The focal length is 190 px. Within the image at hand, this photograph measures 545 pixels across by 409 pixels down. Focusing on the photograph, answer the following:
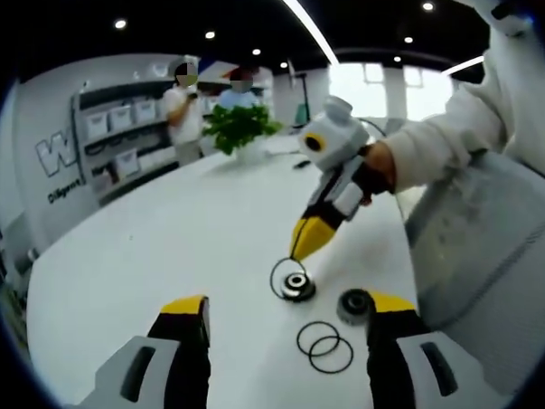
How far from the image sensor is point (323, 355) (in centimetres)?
13.9

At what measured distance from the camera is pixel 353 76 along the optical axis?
3.920m

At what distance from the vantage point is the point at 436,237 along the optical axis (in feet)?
0.755

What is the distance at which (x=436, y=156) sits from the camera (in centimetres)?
19.8

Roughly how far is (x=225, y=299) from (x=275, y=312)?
0.228 feet

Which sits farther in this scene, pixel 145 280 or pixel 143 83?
pixel 143 83

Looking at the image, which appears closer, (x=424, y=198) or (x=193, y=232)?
(x=424, y=198)

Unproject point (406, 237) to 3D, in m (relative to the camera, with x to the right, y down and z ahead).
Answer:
(0.231, 0.057, 0.271)

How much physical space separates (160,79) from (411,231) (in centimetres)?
261.7

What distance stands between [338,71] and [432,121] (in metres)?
5.369

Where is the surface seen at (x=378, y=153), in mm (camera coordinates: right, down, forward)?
(133, -66, 212)

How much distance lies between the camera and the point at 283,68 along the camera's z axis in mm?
4376

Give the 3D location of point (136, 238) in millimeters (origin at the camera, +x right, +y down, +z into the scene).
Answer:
(-348, 83, 393)

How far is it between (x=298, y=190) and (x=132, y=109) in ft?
7.147

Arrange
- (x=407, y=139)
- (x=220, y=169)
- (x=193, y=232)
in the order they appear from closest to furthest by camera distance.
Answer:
(x=407, y=139)
(x=193, y=232)
(x=220, y=169)

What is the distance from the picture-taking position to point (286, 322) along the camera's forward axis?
7.20 inches

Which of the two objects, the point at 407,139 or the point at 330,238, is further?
the point at 407,139

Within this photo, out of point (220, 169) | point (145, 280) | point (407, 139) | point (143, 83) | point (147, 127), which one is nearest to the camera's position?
point (407, 139)

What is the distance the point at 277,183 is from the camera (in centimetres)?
59.5

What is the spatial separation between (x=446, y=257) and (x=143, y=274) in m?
0.506

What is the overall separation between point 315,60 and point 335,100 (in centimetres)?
564.8

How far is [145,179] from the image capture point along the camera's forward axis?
7.243 ft

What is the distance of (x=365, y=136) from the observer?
0.661ft
